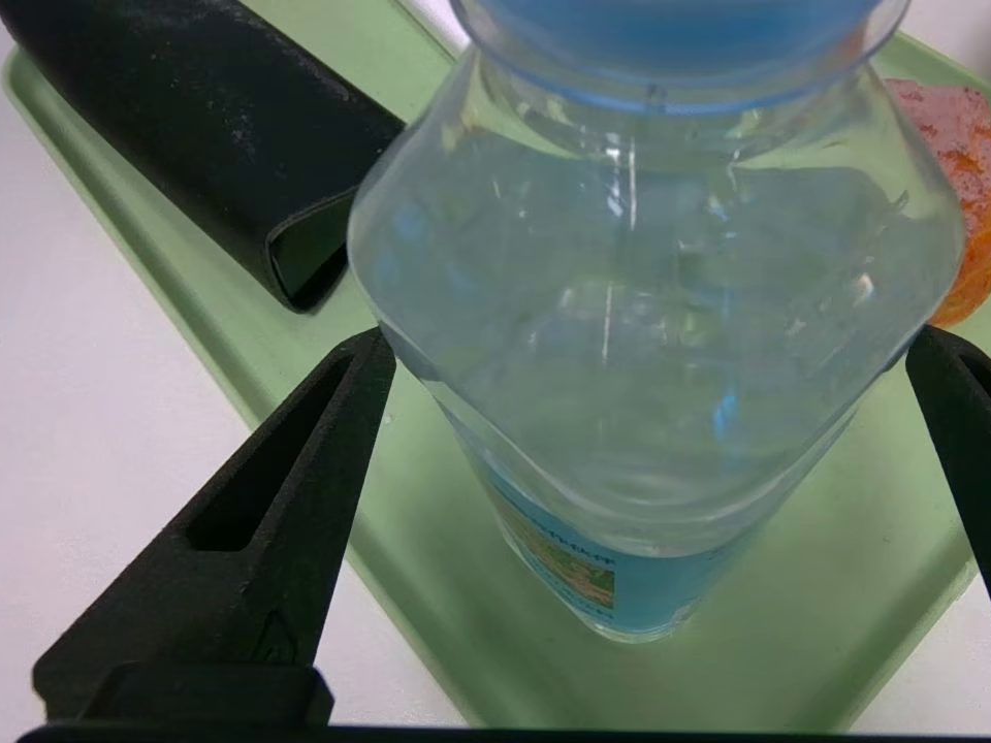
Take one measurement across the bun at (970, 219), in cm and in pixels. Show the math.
Actual size ≈ 6.1 cm
Opposite edges: (946, 86), (985, 300)
Size in the image = √((985 − 946)² + (300 − 86)²) = 218 px
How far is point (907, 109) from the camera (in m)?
0.174
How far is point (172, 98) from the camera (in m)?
0.211
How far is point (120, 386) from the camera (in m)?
0.209
